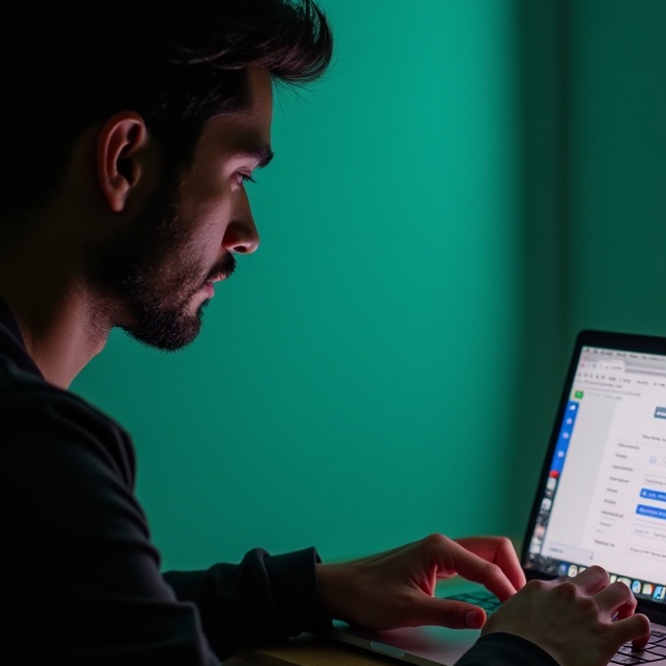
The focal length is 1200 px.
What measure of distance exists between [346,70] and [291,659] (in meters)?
1.24

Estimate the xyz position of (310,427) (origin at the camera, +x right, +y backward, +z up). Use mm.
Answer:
(-38, -2048, -161)

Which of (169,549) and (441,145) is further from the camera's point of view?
(441,145)

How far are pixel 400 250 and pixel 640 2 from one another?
65 cm

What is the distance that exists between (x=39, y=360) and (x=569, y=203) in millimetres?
1675

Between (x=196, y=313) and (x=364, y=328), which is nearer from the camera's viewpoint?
(x=196, y=313)

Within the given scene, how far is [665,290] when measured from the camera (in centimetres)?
221

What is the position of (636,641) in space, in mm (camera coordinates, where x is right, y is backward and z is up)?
(265, -1033, -270)

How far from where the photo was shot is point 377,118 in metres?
2.12

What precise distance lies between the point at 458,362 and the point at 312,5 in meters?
1.24

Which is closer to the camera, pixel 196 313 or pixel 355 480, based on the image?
pixel 196 313

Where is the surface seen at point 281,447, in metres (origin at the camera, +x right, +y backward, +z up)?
(-0.09, -2.01, -0.19)

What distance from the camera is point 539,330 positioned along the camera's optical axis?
2415 mm

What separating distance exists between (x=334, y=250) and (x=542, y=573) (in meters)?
0.90

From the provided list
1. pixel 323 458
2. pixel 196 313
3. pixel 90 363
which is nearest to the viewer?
pixel 196 313

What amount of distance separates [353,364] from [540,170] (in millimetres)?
611

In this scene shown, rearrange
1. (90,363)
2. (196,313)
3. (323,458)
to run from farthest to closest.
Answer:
(323,458) > (90,363) > (196,313)

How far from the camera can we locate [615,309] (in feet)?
7.61

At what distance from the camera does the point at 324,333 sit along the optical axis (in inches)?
81.1

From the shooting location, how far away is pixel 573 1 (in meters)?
2.38

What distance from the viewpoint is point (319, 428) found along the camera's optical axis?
2.06 metres

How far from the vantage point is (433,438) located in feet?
7.36

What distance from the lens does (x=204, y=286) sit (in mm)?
1019
